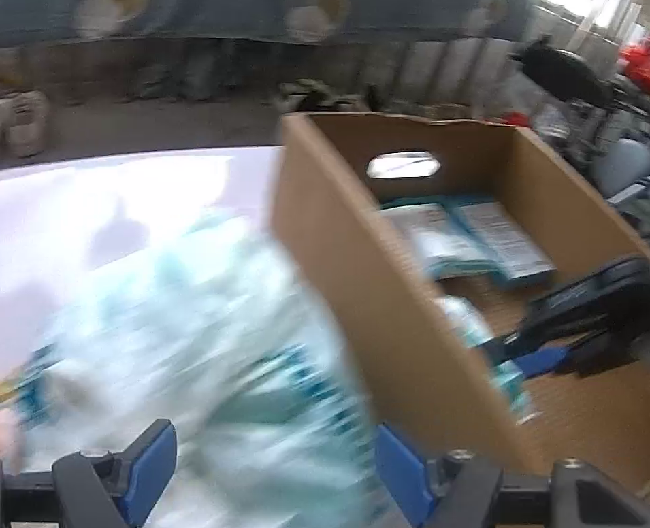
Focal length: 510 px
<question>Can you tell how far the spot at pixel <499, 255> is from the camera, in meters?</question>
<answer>0.490 m</answer>
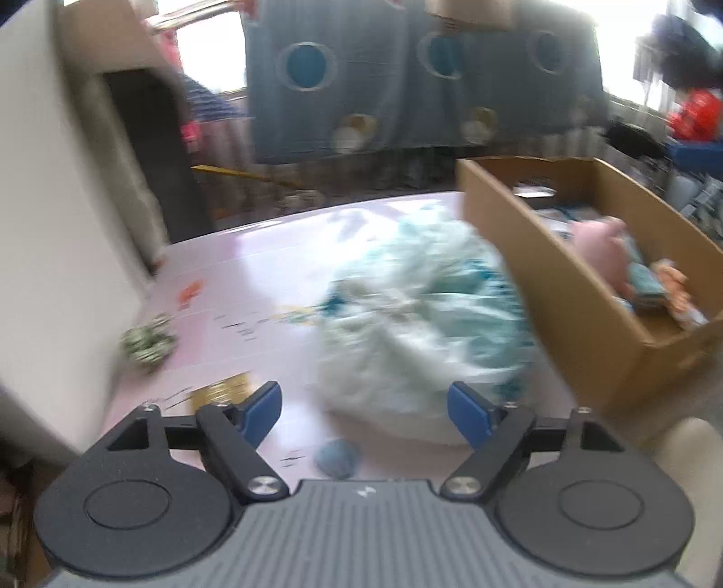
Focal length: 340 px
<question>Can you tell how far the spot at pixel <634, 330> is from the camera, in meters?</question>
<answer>0.185 m</answer>
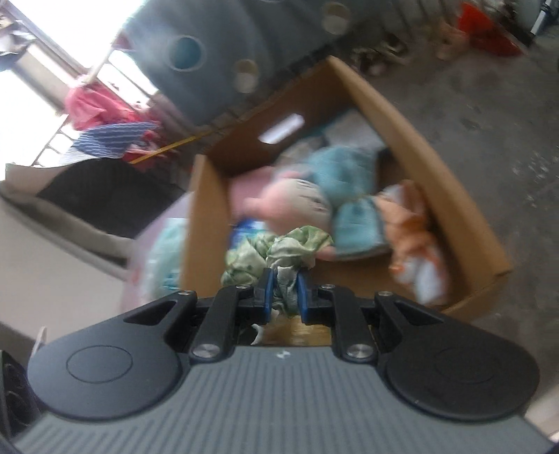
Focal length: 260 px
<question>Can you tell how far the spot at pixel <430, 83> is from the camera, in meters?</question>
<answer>0.910 m</answer>
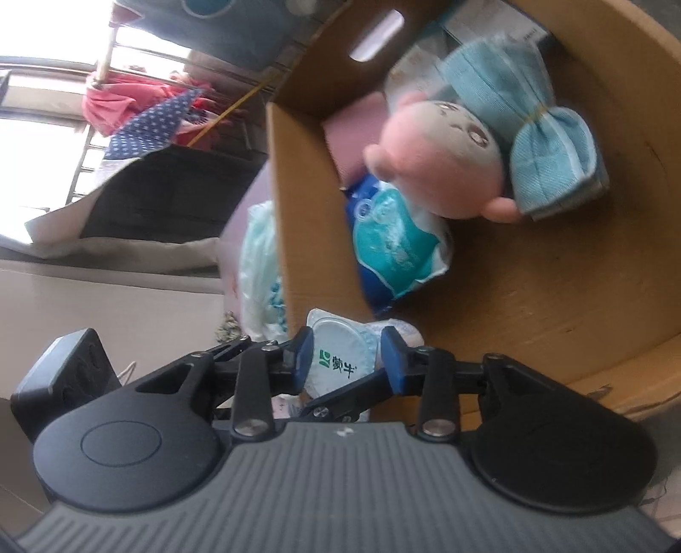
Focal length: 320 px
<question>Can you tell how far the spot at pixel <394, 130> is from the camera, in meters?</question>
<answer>0.206 m</answer>
